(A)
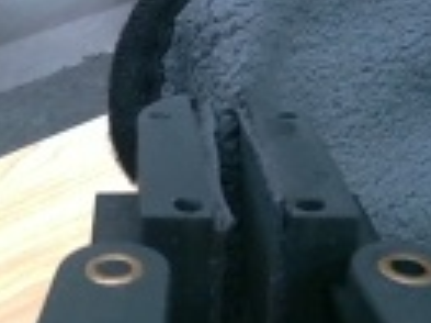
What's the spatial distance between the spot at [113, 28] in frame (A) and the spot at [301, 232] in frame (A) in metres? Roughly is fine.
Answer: 1.72 metres
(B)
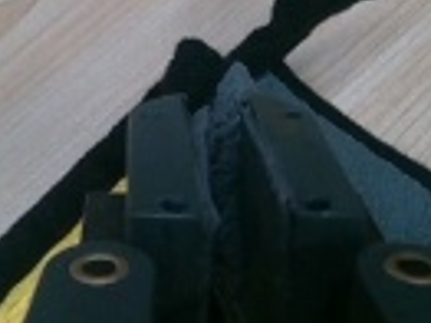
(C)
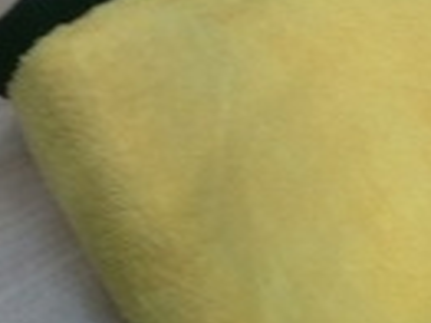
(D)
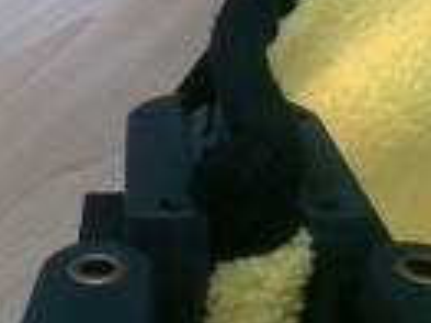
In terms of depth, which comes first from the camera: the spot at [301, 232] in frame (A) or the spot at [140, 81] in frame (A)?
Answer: the spot at [301, 232] in frame (A)
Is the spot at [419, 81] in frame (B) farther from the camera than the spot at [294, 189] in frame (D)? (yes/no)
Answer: yes
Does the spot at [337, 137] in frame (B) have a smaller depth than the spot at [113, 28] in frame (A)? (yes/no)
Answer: yes
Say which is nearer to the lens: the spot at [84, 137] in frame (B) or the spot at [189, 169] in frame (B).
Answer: the spot at [189, 169] in frame (B)
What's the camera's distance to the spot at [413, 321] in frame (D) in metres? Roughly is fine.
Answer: 0.07 metres
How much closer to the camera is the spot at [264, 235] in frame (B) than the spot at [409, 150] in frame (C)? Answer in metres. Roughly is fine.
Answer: 0.09 metres
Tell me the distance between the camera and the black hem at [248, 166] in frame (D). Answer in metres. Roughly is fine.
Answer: 0.08 metres
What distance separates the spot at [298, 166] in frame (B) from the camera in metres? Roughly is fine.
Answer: 0.09 metres
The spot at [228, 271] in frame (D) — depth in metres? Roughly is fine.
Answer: 0.08 metres
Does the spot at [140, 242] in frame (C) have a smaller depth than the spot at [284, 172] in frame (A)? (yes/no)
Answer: no
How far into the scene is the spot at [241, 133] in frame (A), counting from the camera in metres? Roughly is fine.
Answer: 0.10 metres
